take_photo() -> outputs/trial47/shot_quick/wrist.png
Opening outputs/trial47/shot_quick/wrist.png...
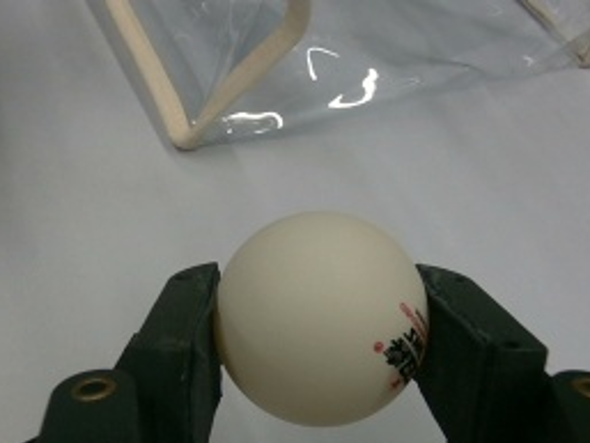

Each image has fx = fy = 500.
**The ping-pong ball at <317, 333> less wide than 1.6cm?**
No.

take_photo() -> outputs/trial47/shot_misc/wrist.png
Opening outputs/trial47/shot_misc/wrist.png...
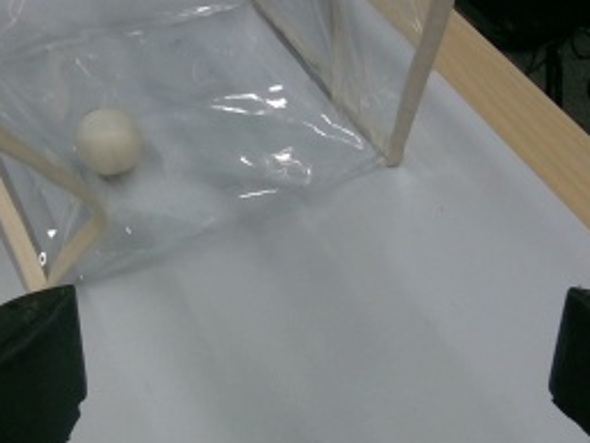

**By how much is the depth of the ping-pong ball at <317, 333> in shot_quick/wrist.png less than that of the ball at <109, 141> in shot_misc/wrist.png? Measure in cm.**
23.8cm.

